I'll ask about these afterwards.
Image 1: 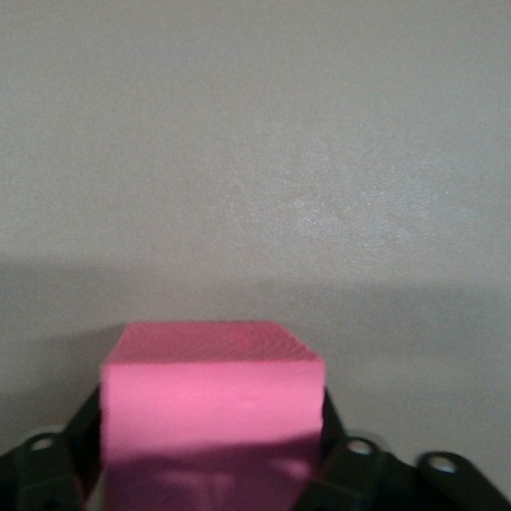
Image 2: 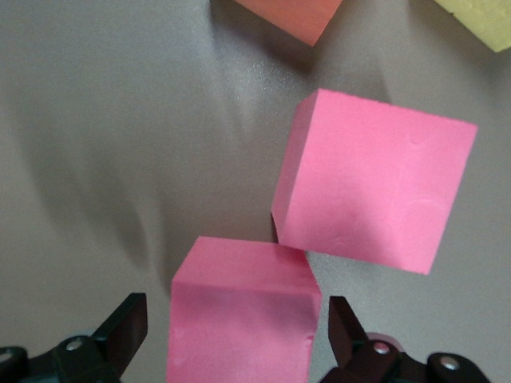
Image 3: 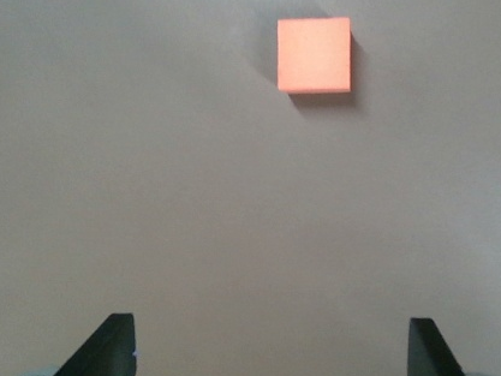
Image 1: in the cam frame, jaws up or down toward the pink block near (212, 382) up
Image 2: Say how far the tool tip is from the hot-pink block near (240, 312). 0.045 metres
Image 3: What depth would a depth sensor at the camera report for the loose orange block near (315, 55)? 0.399 metres
